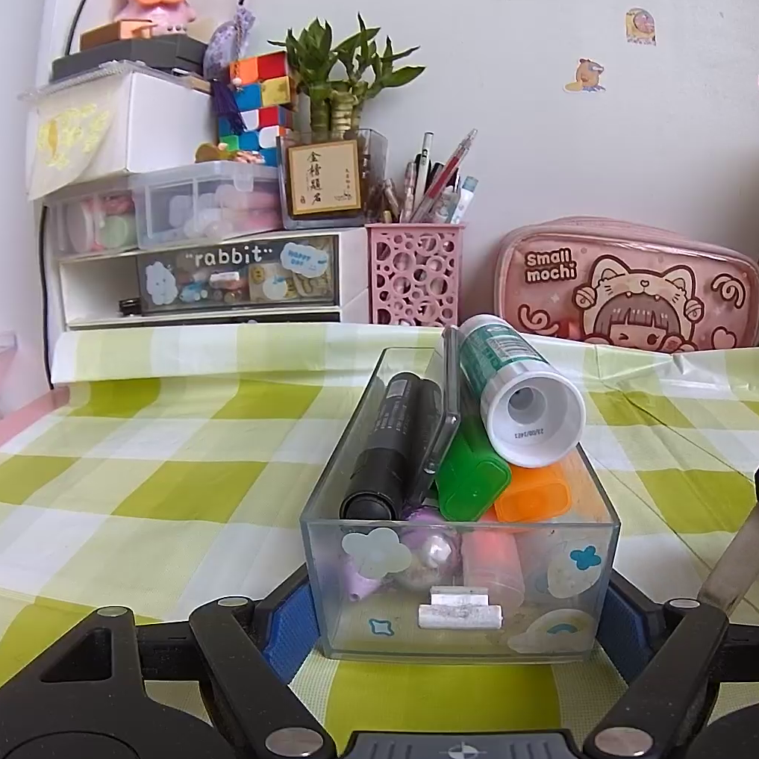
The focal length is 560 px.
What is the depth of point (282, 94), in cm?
37.1
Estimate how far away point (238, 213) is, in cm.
33.6
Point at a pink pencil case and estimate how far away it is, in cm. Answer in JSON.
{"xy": [627, 280], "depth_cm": 39.6}
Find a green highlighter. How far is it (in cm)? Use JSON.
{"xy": [471, 475], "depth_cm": 16.1}
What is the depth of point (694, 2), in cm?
36.7
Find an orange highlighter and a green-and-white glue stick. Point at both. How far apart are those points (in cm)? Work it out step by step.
Orange highlighter: at (530, 493), depth ≈ 16.7 cm
Green-and-white glue stick: at (516, 386), depth ≈ 15.6 cm
Difference across the image ≈ 3.1 cm
Depth difference = 16.7 − 15.6 = 1.1 cm
Straight-line distance = √(difference across the image² + depth difference²) = √(3.1² + 1.1²) = 3.3 cm
